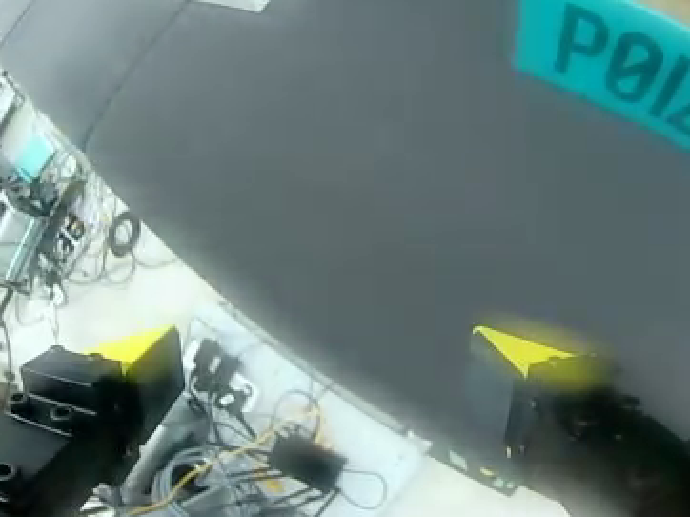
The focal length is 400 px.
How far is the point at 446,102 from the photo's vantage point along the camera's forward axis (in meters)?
0.42

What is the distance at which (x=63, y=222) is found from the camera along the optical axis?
1629mm

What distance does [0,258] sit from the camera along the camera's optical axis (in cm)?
146.0

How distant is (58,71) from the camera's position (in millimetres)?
732

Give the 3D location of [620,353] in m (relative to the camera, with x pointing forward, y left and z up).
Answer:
(0.317, -0.265, -0.105)

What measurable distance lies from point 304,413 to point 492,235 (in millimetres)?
846

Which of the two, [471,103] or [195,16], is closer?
[471,103]

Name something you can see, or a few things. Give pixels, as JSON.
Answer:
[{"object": "teal box", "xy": [687, 50]}]

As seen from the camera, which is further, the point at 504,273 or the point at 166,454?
the point at 166,454

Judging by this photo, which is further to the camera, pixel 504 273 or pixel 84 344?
pixel 84 344

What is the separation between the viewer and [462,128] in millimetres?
410

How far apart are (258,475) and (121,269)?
1.01 metres

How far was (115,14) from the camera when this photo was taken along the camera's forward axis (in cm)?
70.5

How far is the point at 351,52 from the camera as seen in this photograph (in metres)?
0.47

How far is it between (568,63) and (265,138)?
1.218 ft

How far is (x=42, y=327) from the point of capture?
160.0 cm

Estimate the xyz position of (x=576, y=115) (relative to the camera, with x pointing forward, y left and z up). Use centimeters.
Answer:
(37.2, -26.0, 14.6)

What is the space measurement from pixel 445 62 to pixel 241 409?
1027 mm
